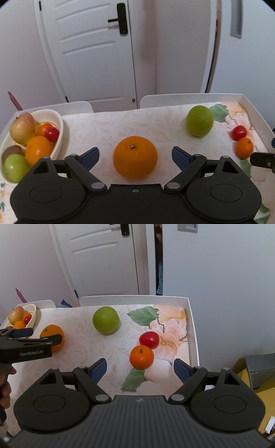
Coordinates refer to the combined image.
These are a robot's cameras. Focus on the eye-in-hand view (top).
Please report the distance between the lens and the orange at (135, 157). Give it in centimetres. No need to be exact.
About 15 centimeters.
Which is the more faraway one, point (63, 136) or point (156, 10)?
Point (156, 10).
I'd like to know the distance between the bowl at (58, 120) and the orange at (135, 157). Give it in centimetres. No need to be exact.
About 18 centimeters.
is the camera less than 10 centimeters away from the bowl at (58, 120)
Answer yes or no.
No.
